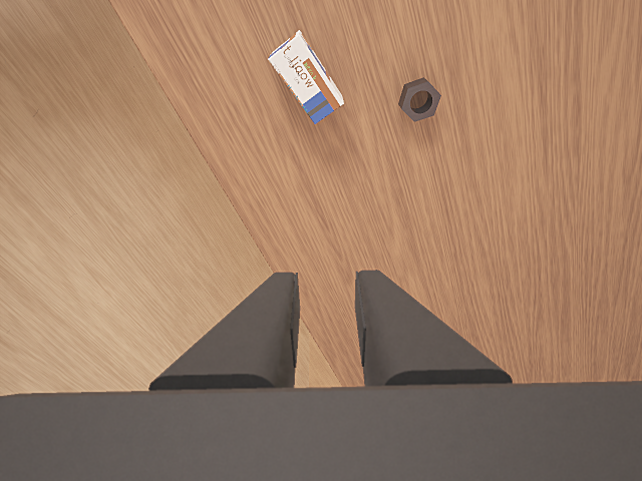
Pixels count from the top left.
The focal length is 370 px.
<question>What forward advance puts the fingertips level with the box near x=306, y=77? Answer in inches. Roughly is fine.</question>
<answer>10 inches</answer>
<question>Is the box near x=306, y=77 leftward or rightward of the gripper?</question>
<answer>left</answer>
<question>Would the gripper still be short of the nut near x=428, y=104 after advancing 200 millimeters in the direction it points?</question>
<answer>yes</answer>
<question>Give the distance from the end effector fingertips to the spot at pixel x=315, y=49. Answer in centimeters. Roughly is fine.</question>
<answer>29 centimeters</answer>
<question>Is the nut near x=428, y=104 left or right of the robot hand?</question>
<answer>right</answer>
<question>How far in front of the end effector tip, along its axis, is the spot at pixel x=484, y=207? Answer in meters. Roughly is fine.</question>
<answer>0.30 meters</answer>
